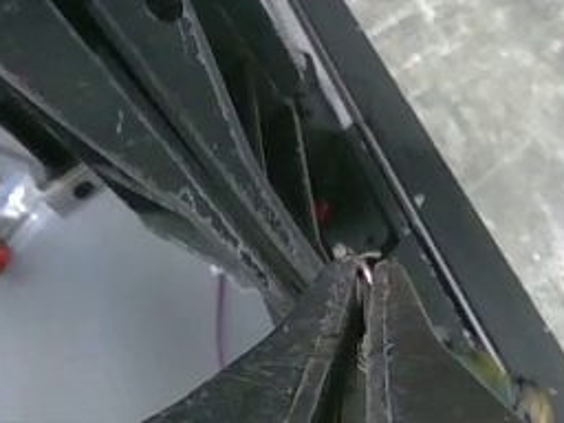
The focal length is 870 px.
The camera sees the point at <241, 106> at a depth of twenty-one centimetres.
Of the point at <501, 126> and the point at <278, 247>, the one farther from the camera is the point at <501, 126>.
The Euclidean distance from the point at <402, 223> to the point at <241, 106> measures thirty-seven centimetres.
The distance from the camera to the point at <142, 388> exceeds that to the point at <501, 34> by fifteen centimetres.
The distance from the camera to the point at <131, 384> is seventy-three centimetres.
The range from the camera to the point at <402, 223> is fifty-seven centimetres.
